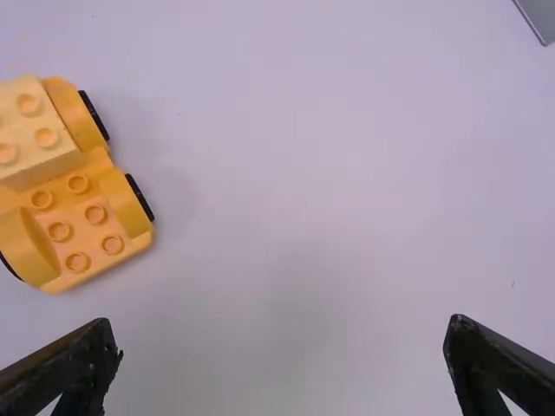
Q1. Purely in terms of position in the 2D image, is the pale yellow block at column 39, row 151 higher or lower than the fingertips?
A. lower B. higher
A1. B. higher

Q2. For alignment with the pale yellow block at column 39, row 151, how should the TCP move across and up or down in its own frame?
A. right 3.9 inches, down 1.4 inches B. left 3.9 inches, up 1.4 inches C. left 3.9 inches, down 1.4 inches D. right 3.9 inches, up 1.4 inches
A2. B. left 3.9 inches, up 1.4 inches

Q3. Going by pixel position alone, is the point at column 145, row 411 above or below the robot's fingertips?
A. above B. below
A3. B. below

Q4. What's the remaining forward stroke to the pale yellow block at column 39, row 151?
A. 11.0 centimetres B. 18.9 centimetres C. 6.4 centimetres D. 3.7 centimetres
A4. C. 6.4 centimetres

